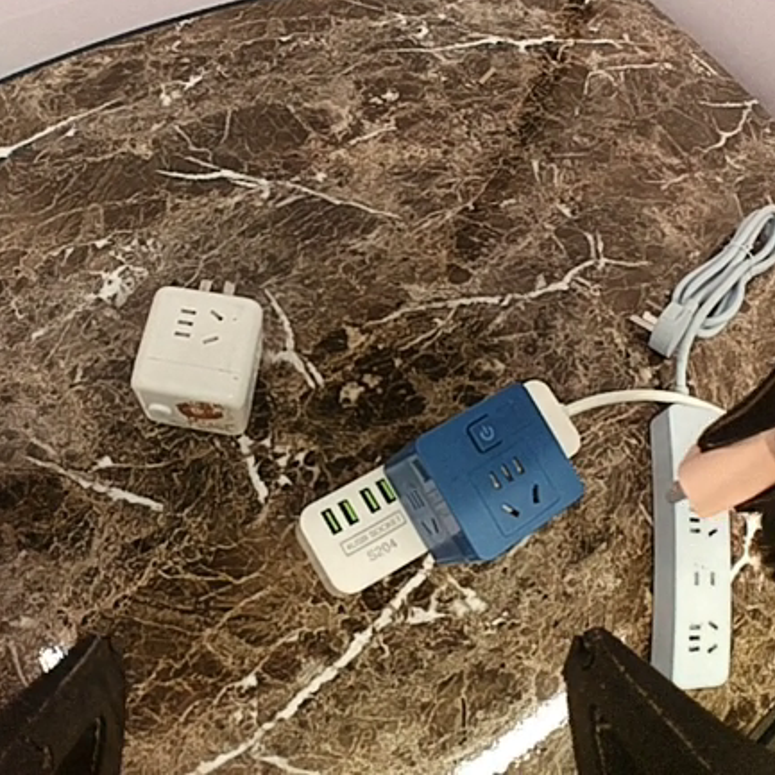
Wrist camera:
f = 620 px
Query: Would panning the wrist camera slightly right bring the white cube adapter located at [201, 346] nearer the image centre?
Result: no
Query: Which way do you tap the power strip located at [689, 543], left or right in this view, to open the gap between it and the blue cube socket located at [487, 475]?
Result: right
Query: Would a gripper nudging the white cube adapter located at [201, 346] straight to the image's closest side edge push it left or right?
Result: left
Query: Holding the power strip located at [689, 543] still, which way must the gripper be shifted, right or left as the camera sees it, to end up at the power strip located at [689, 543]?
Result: right
